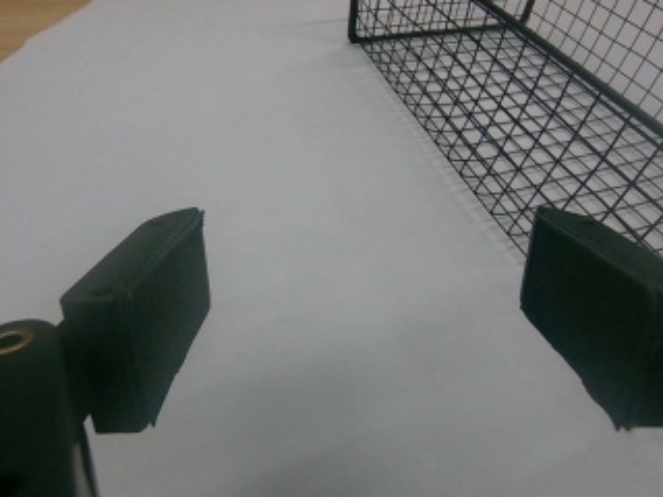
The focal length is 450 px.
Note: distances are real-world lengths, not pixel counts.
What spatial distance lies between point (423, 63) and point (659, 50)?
20.5 cm

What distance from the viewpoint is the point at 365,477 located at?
13.1cm

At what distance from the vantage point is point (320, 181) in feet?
0.708

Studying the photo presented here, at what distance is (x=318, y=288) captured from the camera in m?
0.174

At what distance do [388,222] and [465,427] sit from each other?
9.2 centimetres

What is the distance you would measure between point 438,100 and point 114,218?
0.175 meters

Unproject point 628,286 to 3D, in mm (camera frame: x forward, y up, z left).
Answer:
(76, -7, -51)

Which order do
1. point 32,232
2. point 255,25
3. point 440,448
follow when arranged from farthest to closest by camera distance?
point 255,25
point 32,232
point 440,448

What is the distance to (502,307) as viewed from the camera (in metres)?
0.174

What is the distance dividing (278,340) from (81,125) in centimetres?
16.4

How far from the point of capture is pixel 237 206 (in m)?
0.202

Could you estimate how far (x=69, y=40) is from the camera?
291mm

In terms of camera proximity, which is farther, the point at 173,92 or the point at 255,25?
the point at 255,25

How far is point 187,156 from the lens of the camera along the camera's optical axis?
8.72 inches

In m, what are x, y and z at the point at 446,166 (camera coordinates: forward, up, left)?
(0.231, 0.042, -0.059)

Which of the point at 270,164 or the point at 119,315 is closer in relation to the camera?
the point at 119,315

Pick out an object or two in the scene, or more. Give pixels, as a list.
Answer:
- narrow wire basket (562,114)

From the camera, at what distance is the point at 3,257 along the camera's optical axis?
17.4cm
